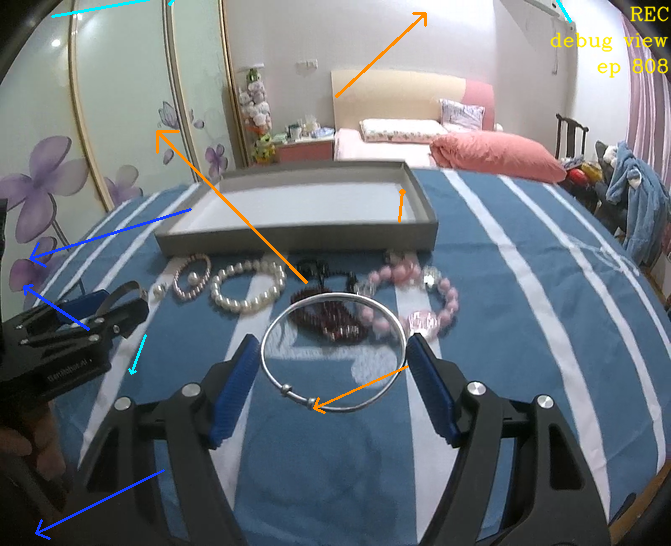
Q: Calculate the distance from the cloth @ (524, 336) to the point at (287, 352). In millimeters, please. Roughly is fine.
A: 191 millimeters
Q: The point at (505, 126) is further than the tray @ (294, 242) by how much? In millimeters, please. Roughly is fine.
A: 1566 millimeters
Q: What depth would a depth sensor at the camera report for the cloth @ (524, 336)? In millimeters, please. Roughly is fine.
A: 165 millimeters
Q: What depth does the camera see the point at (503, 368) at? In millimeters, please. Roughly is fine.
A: 149 millimeters
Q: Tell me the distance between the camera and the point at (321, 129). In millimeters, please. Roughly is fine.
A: 1923 millimeters
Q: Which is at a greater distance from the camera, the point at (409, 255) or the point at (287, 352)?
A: the point at (409, 255)
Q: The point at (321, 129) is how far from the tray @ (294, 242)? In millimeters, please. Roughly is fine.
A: 2043 millimeters
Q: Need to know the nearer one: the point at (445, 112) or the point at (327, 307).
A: the point at (327, 307)
